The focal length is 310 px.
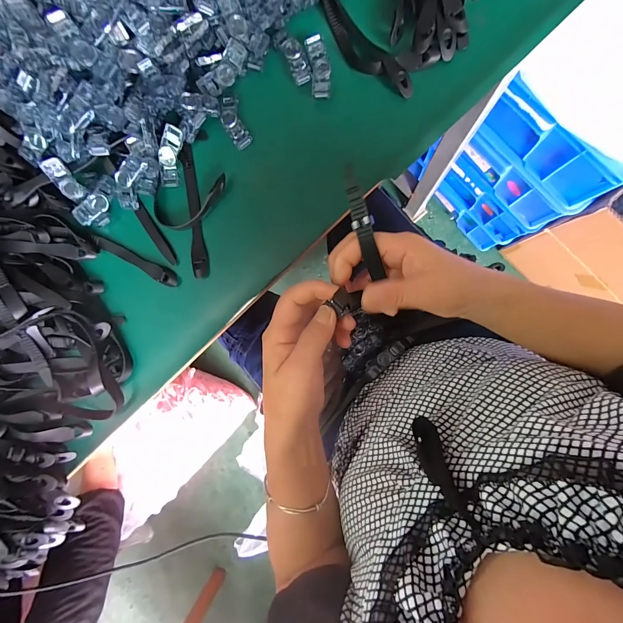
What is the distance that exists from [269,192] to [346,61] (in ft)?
0.487

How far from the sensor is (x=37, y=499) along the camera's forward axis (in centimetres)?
33.0

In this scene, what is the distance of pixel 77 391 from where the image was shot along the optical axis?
0.355 m

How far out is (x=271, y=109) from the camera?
1.086 feet

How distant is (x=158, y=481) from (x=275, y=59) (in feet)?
3.421

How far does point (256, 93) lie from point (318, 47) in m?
0.076

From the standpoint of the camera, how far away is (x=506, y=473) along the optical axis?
203mm

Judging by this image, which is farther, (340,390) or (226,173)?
(340,390)

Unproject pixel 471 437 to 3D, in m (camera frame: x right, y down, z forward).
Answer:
(0.127, 0.099, 0.247)

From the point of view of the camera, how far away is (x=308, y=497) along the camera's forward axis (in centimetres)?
28.1

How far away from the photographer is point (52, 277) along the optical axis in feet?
1.125

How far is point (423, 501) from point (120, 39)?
1.590 ft

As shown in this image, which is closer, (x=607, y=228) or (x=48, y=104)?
(x=48, y=104)

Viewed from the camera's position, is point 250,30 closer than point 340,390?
Yes

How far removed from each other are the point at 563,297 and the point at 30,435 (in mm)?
535

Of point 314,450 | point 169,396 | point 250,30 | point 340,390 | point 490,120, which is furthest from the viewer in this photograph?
point 169,396

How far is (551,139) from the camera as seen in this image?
519 millimetres

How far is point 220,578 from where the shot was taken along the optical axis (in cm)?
108.9

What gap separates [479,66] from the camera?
0.977 ft

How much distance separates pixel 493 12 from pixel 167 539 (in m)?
1.626

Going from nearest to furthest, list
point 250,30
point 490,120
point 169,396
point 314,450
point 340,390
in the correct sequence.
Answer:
point 314,450, point 250,30, point 340,390, point 490,120, point 169,396

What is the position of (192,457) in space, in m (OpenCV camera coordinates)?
(-0.357, 0.438, 0.936)

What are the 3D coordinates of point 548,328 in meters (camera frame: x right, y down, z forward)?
(0.203, 0.015, 0.267)
